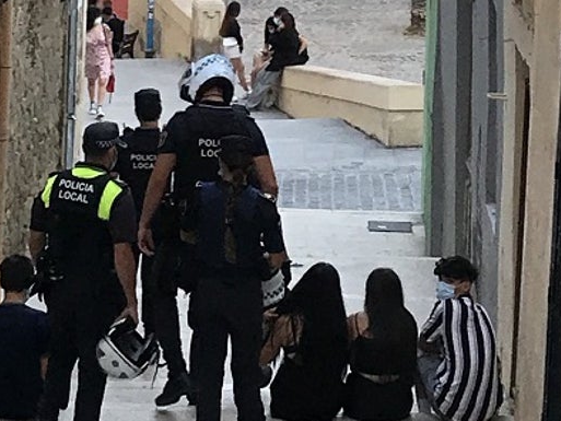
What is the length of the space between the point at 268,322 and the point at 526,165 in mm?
2476

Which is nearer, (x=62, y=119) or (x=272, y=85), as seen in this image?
(x=62, y=119)

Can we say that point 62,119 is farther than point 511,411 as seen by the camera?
Yes

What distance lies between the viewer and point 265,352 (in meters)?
9.00

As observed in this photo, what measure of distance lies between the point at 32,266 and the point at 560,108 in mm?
2703

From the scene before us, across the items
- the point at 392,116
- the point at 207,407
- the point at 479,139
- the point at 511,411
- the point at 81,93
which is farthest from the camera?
the point at 392,116

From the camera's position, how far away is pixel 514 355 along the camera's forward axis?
10488 millimetres

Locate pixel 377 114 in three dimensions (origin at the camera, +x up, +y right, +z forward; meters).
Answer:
(1.22, 1.23, 22.45)

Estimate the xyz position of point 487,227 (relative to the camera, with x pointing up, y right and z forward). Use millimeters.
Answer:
(-130, 1530, 13143)

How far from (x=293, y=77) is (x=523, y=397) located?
16.2 metres

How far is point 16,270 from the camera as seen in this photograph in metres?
8.61

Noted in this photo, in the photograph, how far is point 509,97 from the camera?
11.3m

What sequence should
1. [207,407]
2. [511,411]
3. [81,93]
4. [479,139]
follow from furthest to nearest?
[81,93] > [479,139] > [511,411] > [207,407]

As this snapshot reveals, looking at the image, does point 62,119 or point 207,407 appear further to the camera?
point 62,119

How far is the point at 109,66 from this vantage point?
23.0 m

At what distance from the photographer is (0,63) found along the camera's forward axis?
13515 mm

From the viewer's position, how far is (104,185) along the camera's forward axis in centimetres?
830

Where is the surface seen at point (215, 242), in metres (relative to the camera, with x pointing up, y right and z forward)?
(-0.15, -0.30, 8.36)

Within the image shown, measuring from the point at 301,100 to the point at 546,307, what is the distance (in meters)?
17.1

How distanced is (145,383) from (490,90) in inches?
158

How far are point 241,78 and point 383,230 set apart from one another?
846cm

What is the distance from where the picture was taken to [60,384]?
8.75 meters

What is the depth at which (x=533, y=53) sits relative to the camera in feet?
32.2
